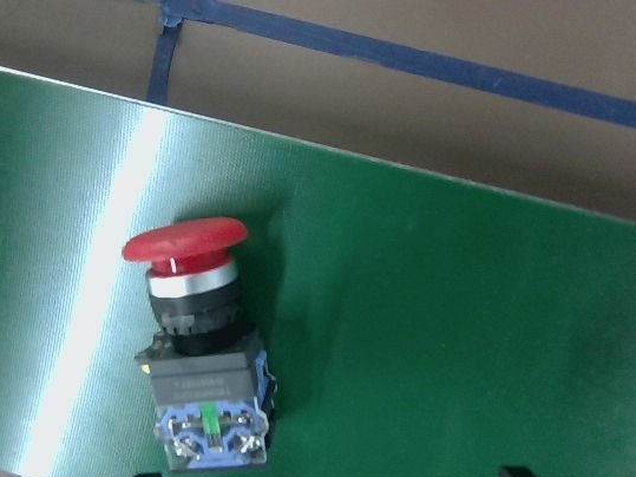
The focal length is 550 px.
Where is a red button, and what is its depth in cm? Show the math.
Location: (191, 247)
Opposite edges: (124, 258), (244, 238)
Span in the image = sqrt((244 - 124)^2 + (258 - 238)^2) = 122 px
Real span: about 3.7 cm
Distance = focal length * real span / span in the image = 550 * 3.7 / 122 = 16.7 cm
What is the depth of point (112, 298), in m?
0.194
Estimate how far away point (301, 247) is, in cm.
18.2
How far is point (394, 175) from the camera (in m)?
0.173
